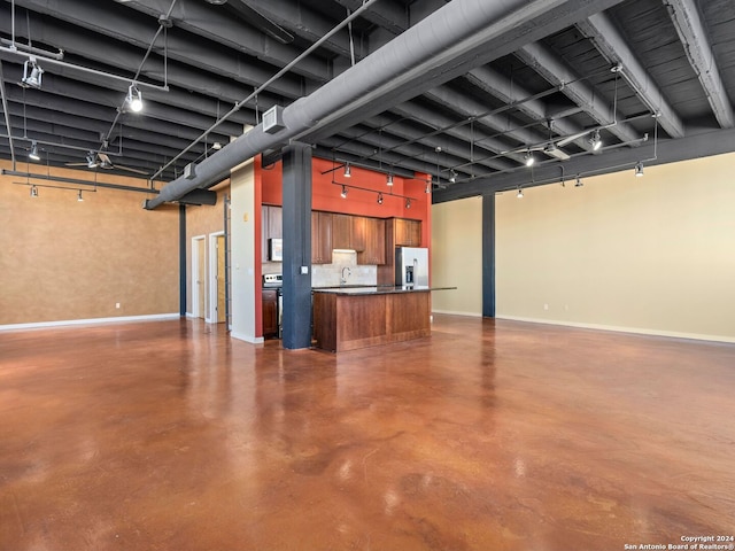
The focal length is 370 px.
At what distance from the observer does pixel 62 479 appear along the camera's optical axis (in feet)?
7.75

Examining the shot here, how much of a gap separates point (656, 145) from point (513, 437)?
23.0 ft

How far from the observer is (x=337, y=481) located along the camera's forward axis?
2.32 m

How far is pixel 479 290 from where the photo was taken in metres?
10.4

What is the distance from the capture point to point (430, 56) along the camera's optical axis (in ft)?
9.17

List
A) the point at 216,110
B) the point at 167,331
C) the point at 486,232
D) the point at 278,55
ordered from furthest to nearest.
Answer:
the point at 486,232 → the point at 167,331 → the point at 216,110 → the point at 278,55

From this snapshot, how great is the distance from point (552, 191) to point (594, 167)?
1.20m

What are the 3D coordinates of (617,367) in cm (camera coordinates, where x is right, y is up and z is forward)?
(331, -123, 497)

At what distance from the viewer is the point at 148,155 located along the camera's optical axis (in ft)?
25.6

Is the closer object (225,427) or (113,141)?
(225,427)

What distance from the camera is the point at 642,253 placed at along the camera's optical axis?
750cm

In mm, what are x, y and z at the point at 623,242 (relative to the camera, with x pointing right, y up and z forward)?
(5296, 678, 7770)

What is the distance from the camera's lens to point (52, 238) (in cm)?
852

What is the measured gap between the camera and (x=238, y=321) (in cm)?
720

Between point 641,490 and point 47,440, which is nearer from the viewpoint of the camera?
point 641,490

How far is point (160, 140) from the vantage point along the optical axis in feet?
21.9

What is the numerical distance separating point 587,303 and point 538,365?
4138 mm

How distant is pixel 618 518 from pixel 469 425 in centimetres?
127

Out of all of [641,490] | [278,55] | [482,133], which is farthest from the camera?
[482,133]

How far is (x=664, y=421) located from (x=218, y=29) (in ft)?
17.6

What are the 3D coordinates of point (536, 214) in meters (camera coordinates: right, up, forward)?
(4.17, 1.51, 9.23)

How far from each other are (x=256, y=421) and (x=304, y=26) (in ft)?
11.9

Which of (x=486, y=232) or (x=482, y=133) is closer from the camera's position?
(x=482, y=133)
